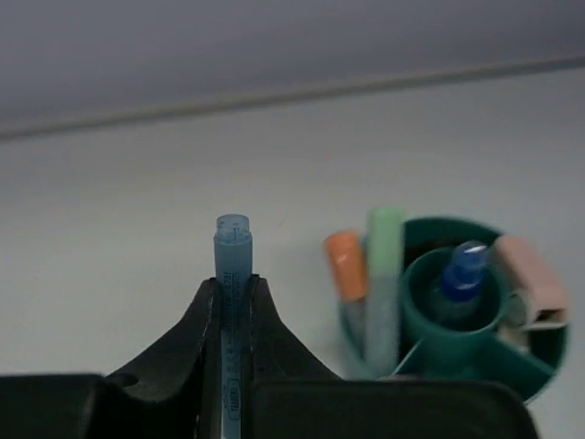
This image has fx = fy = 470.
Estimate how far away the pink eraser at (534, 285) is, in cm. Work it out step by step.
Real size ≈ 6.6 cm
Edges: (511, 235), (554, 327)
Apparent size = √((554 − 511)² + (327 − 235)²) = 102 px
Distance from the camera = focal length × real size / apparent size = 470 × 6.6 / 102 = 30.4 cm
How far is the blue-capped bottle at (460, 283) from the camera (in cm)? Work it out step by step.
Real size ≈ 2.6 cm
Edges: (442, 274), (479, 292)
Apparent size = √((479 − 442)² + (292 − 274)²) = 41 px
Distance from the camera = focal length × real size / apparent size = 470 × 2.6 / 41 = 29.8 cm
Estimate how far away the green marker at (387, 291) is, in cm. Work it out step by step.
Real size ≈ 2.0 cm
Edges: (368, 291), (398, 292)
Apparent size = √((398 − 368)² + (292 − 291)²) = 30 px
Distance from the camera = focal length × real size / apparent size = 470 × 2.0 / 30 = 31.3 cm
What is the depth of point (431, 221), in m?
0.355
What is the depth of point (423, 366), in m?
0.328
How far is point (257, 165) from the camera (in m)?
0.544
